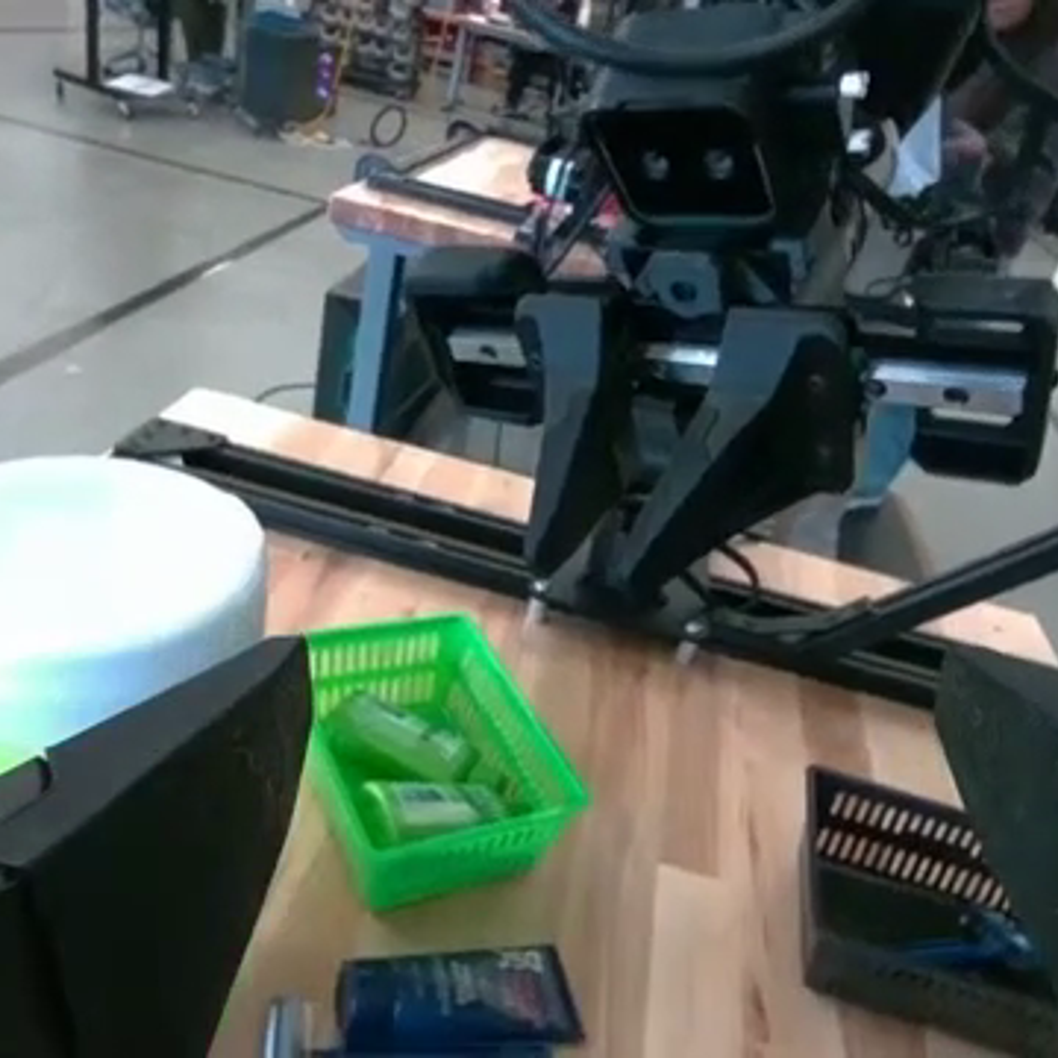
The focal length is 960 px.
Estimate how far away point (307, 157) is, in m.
5.316
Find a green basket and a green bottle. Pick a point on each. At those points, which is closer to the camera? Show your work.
Green basket: at (421, 659), depth ~ 55.9 cm
Green bottle: at (412, 809), depth ~ 43.4 cm
Comparison: 43.4 < 55.9
Closer to the camera: green bottle
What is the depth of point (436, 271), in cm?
29.7
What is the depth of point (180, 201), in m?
4.639
